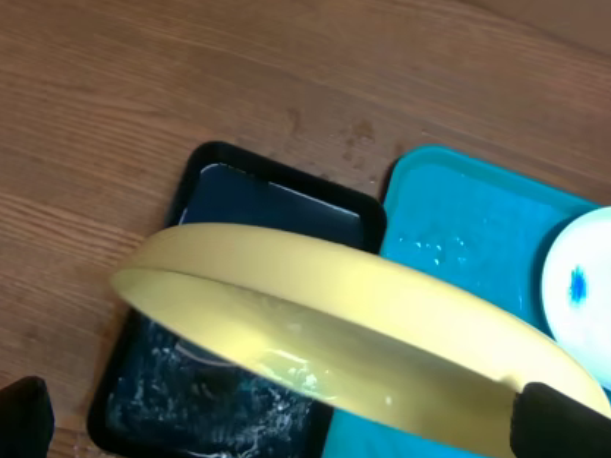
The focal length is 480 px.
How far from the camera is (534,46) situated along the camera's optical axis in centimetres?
56.1

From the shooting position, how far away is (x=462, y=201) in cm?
49.4

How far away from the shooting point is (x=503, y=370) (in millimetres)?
106

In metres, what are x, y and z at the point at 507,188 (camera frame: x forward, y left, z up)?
(0.505, -0.210, 0.043)

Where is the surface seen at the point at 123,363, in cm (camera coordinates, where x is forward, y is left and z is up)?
(39.7, 15.5, -11.5)

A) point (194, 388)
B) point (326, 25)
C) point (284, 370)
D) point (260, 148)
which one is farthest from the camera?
point (326, 25)

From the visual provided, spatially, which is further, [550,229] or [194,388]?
[550,229]

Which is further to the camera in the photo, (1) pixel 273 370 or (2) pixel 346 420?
(2) pixel 346 420

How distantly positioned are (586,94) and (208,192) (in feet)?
1.46

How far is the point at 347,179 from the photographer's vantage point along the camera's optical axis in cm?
47.8

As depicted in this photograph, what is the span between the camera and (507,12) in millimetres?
561

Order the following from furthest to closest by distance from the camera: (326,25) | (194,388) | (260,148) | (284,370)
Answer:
1. (326,25)
2. (260,148)
3. (194,388)
4. (284,370)

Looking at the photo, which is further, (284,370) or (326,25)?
(326,25)

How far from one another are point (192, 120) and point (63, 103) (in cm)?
12.2

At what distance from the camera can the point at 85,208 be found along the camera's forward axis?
0.42 metres

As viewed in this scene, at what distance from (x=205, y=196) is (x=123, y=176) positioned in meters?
0.08

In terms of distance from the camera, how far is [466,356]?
0.10m

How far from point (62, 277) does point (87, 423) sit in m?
0.13

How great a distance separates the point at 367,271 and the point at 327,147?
0.39 meters

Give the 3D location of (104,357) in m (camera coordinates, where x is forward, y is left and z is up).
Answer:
(0.399, 0.173, -0.111)

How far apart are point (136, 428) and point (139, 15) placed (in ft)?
1.30

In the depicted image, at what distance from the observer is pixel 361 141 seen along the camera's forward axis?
491 mm

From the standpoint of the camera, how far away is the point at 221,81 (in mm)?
477
